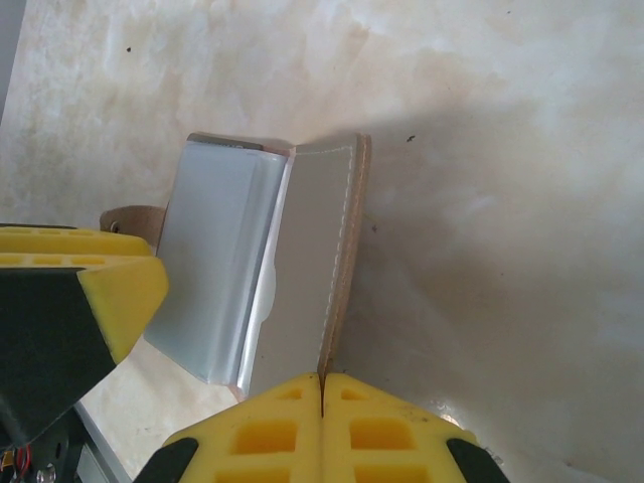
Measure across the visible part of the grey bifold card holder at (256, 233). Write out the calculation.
Real span: about 10.6 cm
Edge pixels: (234, 390), (235, 140)
Span in the image = sqrt((235 - 234)^2 + (390 - 140)^2) = 250 px
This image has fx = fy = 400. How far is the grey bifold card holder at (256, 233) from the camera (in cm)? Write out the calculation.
Depth = focal length * real span / span in the image = 400 * 10.6 / 250 = 17.0 cm
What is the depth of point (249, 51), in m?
0.185
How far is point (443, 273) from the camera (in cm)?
11.9
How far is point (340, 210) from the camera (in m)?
0.119
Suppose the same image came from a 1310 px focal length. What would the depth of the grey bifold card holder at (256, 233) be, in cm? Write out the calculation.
Depth = focal length * real span / span in the image = 1310 * 10.6 / 250 = 55.5 cm
